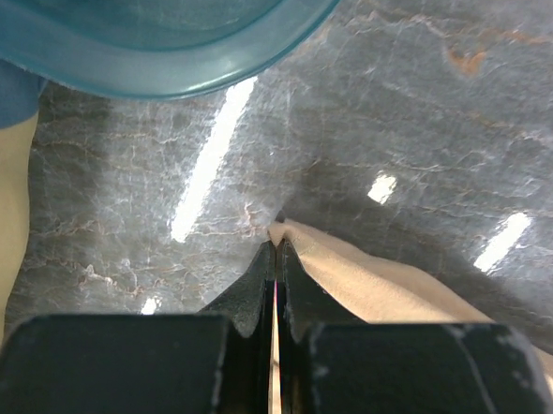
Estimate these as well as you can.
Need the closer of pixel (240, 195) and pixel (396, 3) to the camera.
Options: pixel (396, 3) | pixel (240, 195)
pixel (396, 3)
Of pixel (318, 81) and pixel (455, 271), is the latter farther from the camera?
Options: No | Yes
Yes
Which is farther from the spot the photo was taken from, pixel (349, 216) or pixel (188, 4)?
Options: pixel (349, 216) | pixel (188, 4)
pixel (349, 216)
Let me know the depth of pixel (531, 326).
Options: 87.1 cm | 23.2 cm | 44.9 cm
23.2 cm
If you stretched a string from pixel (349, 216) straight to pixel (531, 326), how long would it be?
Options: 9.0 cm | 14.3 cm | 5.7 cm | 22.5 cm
14.3 cm
